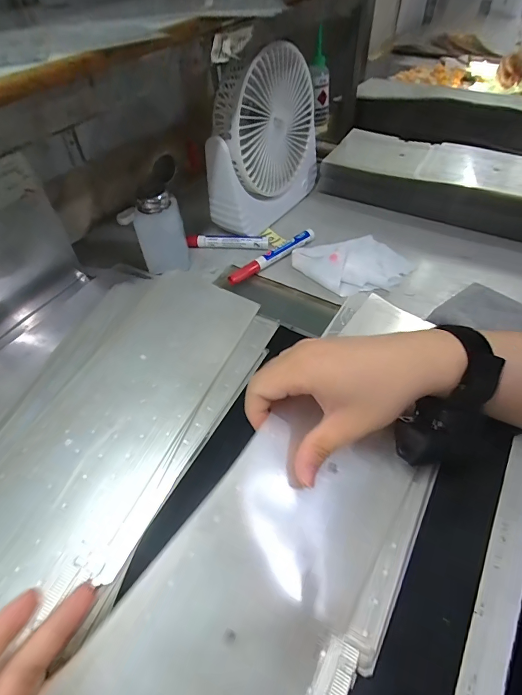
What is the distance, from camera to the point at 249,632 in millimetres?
217

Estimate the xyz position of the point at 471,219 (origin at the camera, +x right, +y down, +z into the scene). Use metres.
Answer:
(0.286, -0.174, 0.512)

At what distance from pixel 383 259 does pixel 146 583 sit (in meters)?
0.431

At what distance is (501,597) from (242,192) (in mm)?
474

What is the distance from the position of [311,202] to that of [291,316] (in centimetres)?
25.9

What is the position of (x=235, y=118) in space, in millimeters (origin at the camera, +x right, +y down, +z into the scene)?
(-28, -256, 420)

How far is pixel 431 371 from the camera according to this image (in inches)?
10.16

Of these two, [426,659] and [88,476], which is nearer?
[426,659]

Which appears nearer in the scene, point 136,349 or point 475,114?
point 136,349

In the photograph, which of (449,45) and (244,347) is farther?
(449,45)

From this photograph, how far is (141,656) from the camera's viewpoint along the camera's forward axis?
20.2cm

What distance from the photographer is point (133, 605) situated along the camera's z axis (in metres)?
0.210

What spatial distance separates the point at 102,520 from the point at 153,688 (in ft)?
0.366

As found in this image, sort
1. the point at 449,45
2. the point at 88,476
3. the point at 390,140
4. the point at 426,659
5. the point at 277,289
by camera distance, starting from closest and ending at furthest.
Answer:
1. the point at 426,659
2. the point at 88,476
3. the point at 277,289
4. the point at 390,140
5. the point at 449,45

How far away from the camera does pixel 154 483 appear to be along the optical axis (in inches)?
11.72

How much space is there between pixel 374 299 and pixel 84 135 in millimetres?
478

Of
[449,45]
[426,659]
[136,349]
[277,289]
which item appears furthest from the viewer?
[449,45]

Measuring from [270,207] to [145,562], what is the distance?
0.454 m

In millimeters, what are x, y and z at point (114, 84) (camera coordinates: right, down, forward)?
(-103, -185, 264)

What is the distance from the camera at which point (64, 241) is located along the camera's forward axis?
18.47 inches

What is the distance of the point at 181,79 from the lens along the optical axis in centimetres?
31.6

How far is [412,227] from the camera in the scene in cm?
54.1

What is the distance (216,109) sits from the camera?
1.458 feet
